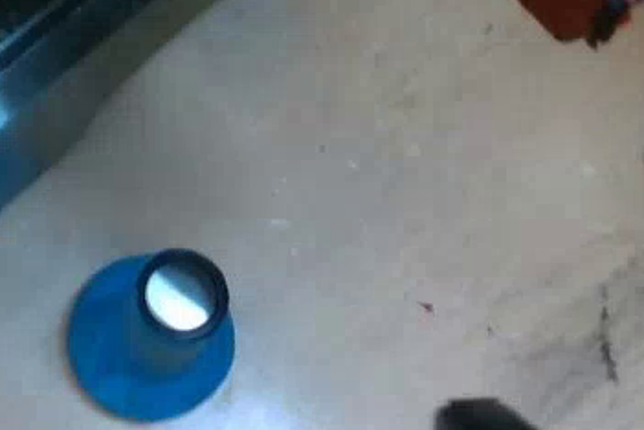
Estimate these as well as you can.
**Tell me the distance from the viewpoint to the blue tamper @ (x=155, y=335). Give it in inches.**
10.9 inches

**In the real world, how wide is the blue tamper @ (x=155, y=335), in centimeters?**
5.0 centimeters

